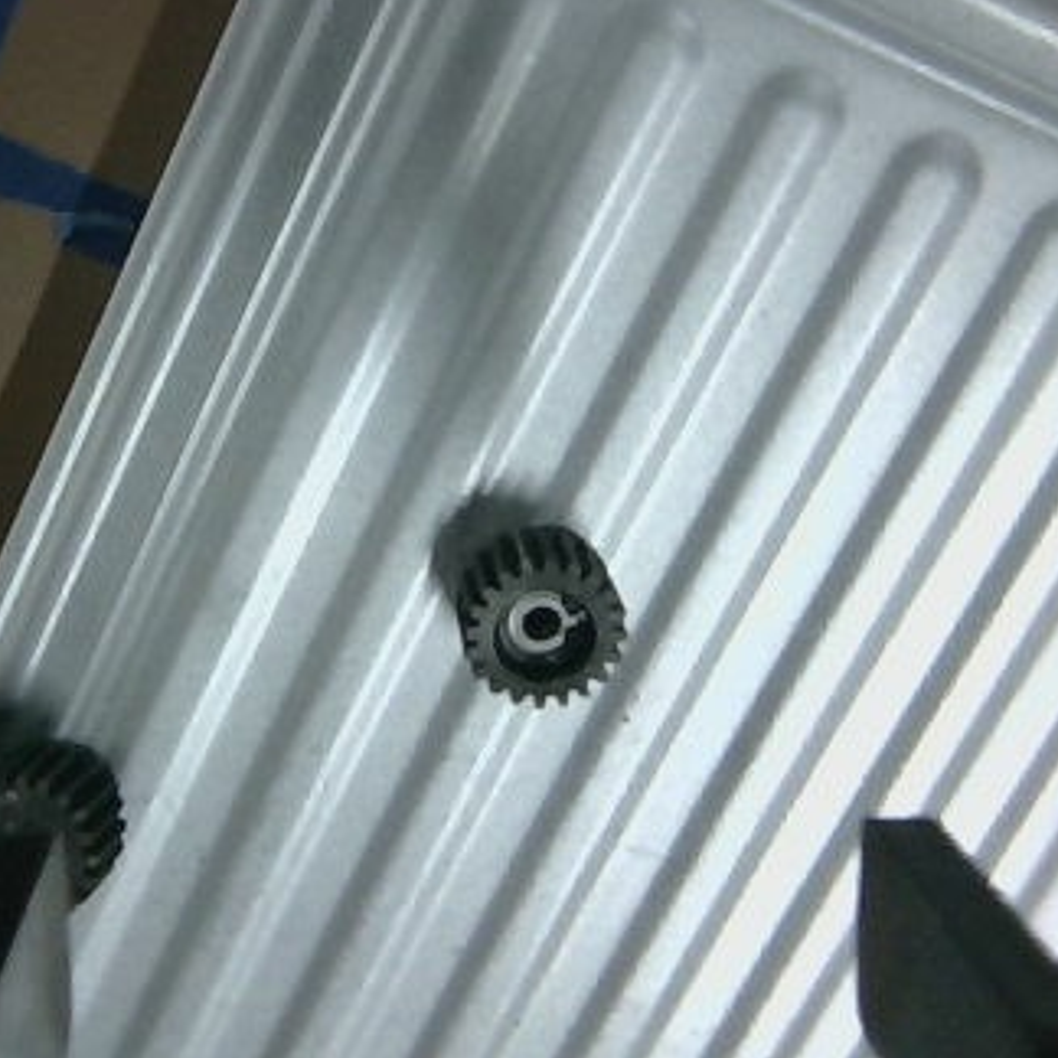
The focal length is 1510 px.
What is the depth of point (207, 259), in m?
0.193
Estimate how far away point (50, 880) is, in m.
0.141
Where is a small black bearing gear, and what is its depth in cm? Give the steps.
Position in the image: (543, 615)
Opposite edges: (500, 541), (576, 693)
Size in pixels = √((576 - 500)² + (693 - 541)²) = 170 px
Actual size ≈ 2.2 cm
Depth = focal length · actual size / size in pixels = 1510 · 2.2 / 170 = 19.5 cm
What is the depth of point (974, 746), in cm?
21.2
